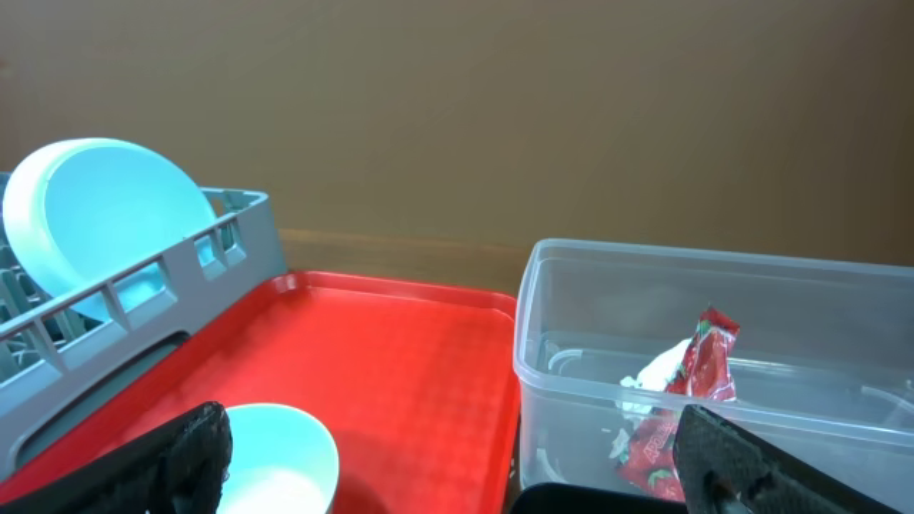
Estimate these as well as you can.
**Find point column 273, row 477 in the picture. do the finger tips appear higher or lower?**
Higher

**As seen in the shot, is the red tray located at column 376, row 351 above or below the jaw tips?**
Above

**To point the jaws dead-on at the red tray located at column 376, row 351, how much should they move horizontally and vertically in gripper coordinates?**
Left: 7.1 cm, then down: 18.1 cm

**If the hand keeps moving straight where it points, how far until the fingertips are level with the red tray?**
~27.1 cm

